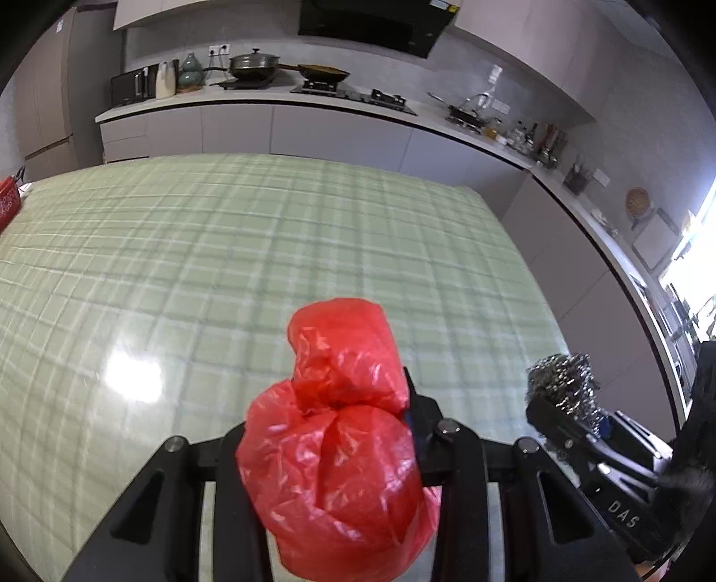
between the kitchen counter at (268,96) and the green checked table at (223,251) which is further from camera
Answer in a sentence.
Of the pair the kitchen counter at (268,96) and the green checked table at (223,251), the one farther out is the kitchen counter.
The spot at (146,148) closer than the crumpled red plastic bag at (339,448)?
no
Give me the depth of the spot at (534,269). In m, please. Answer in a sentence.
The distance between the lens and the spot at (534,269) is 1.388 metres.
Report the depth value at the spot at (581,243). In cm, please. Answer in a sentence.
Along the camera's viewing axis, the spot at (581,243) is 101.5 centimetres out.
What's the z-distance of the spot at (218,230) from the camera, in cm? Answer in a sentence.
In this image, the depth of the spot at (218,230) is roughly 27.2 centimetres.
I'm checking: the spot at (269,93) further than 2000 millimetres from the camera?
no
